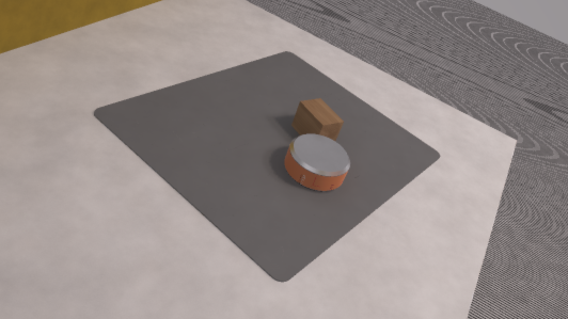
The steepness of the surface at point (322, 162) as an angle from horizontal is 0 degrees.
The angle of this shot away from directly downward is 53 degrees.
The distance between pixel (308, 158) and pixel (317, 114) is 9 cm.
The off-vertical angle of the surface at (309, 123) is 0 degrees.
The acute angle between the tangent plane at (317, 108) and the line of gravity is 90 degrees.
